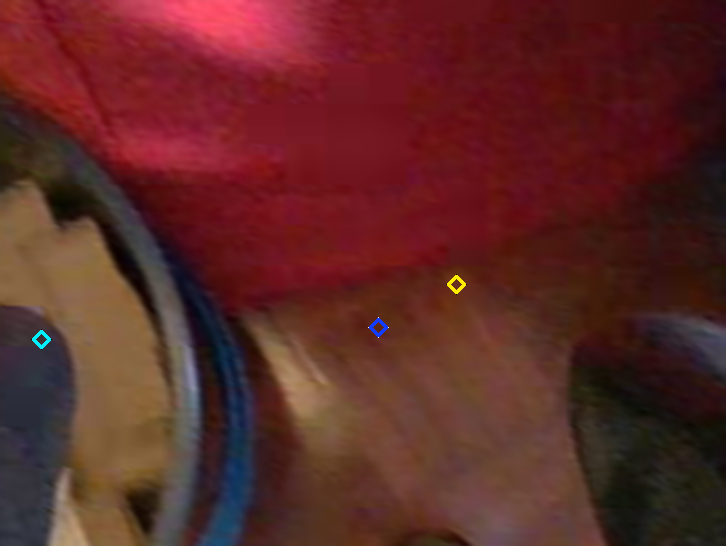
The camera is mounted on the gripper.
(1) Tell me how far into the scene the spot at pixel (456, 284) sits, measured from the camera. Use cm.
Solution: Depth: 67.6 cm.
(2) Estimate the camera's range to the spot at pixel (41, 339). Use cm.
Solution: That's 9.1 cm.
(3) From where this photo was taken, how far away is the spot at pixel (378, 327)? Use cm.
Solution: 67.1 cm.
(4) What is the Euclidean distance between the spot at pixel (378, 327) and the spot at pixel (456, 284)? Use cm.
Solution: Around 5.8 cm.
